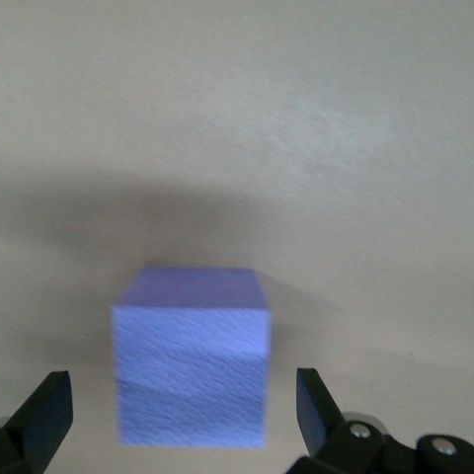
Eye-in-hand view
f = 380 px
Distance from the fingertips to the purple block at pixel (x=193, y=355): 2.4 cm.
